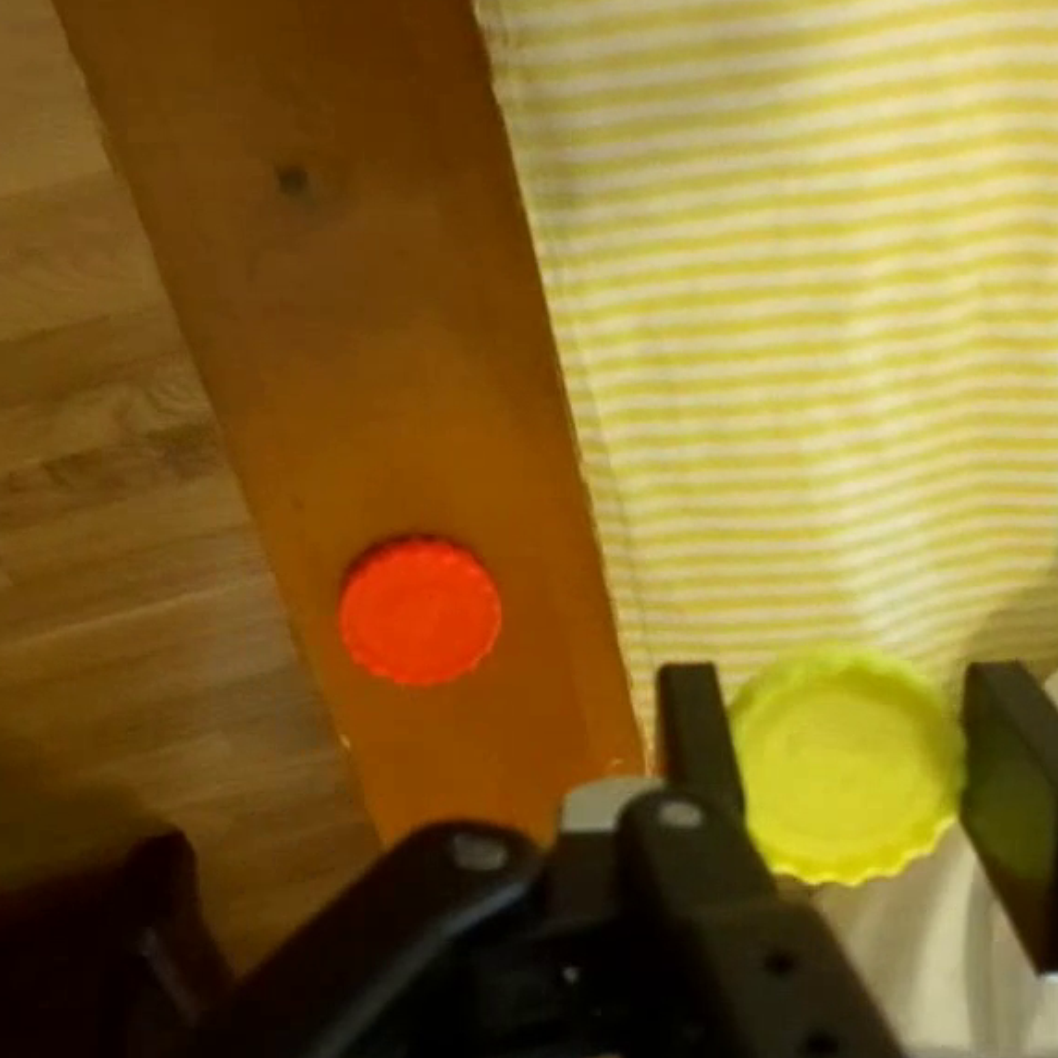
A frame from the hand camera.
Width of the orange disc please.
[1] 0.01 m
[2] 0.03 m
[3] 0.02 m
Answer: 2
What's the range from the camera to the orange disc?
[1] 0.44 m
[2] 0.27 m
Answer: 2
